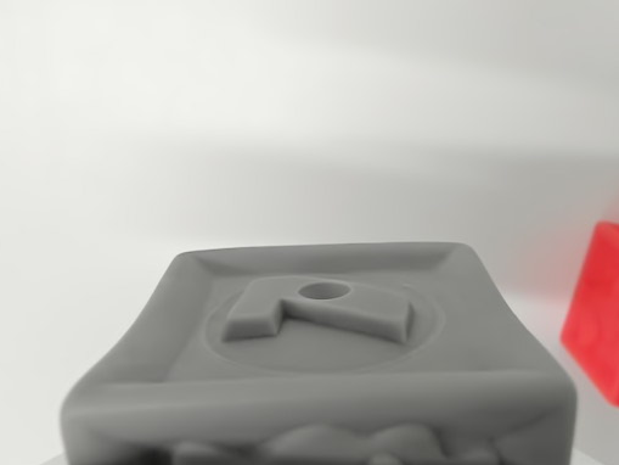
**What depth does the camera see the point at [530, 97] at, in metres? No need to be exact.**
That's 0.23 m.

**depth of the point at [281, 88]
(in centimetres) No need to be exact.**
Estimated at 24 cm.

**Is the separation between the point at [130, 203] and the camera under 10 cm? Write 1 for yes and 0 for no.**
0

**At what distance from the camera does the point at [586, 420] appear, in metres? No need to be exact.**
It's roughly 0.27 m from the lens.

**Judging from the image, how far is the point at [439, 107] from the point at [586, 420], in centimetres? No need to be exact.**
Straight line: 15 cm.

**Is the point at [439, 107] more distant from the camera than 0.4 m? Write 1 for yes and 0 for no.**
0

